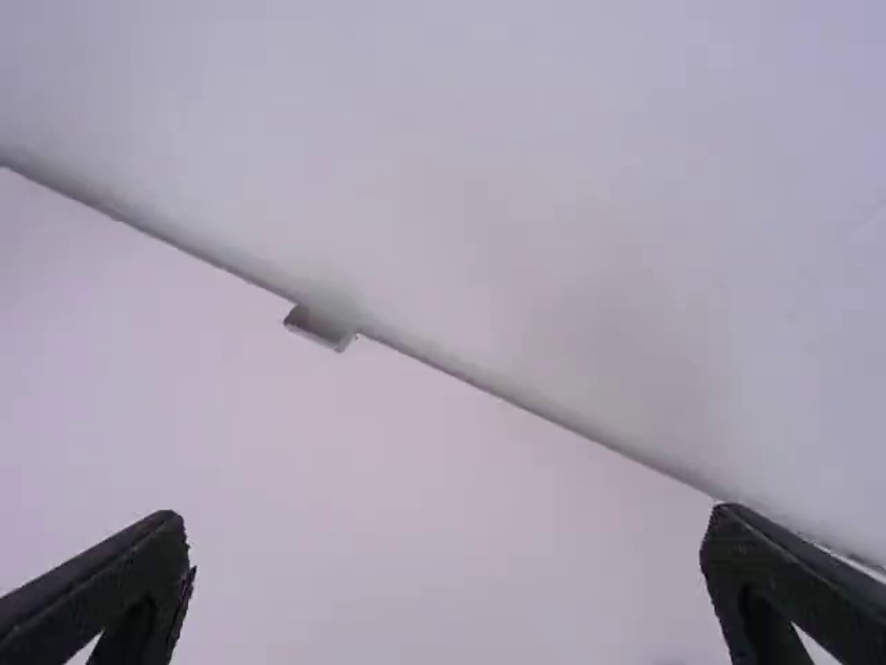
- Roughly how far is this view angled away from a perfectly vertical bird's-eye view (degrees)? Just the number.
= 43
